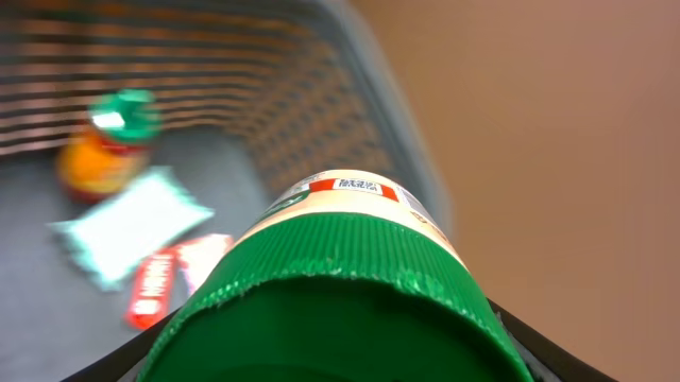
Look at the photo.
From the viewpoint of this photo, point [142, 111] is 27 cm away.
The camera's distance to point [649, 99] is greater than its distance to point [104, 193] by 9 cm.
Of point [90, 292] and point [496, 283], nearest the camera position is point [90, 292].
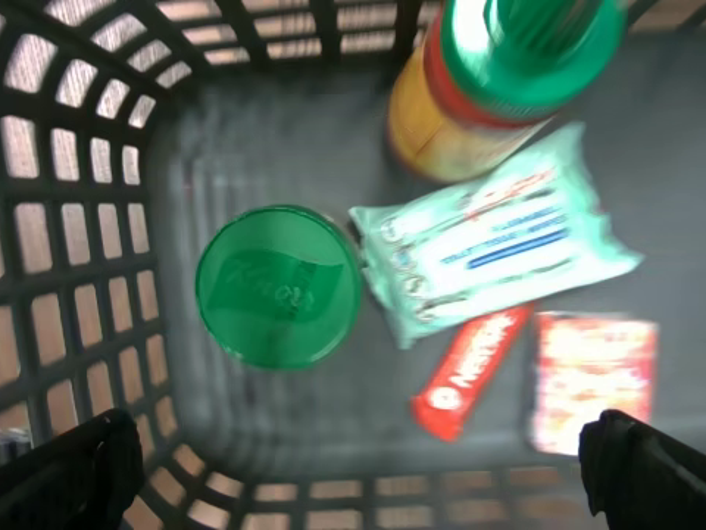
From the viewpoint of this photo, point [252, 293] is 19 cm away.
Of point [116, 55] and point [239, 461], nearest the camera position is point [116, 55].
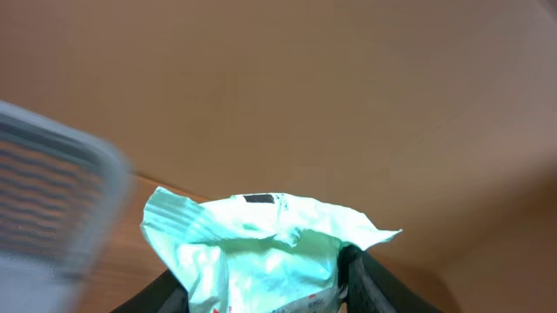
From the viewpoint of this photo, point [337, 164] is 73 cm away.
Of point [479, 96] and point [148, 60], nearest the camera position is point [148, 60].
